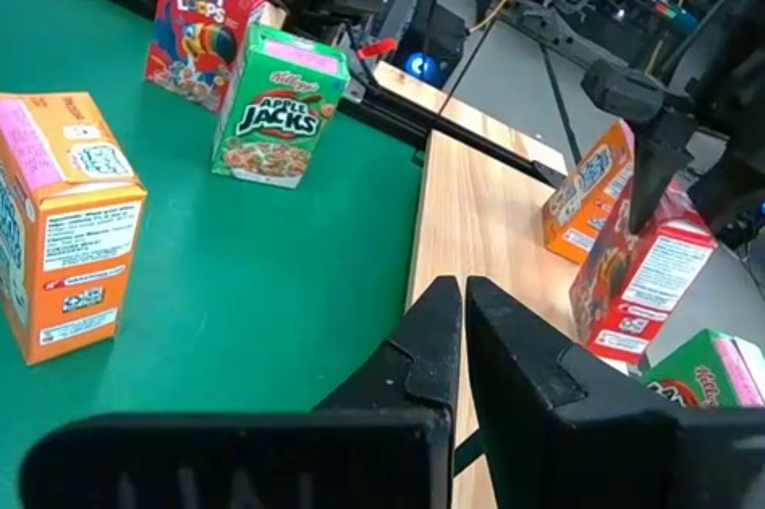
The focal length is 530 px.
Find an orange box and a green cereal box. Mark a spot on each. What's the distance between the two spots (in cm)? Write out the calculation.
Orange box: pixel (63, 193), depth ~ 20.9 cm
Green cereal box: pixel (290, 71), depth ~ 37.9 cm
Difference in the image plane ~ 10.6 cm
Depth difference = 37.9 - 20.9 = 17.0 cm
Total distance = sqrt(difference in the image plane**2 + depth difference**2) = sqrt(10.6**2 + 17.0**2) = 20.0 cm
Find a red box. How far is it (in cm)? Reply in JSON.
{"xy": [211, 2], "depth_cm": 42.6}
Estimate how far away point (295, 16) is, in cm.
54.1
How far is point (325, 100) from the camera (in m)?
0.40
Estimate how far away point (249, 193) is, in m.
0.44
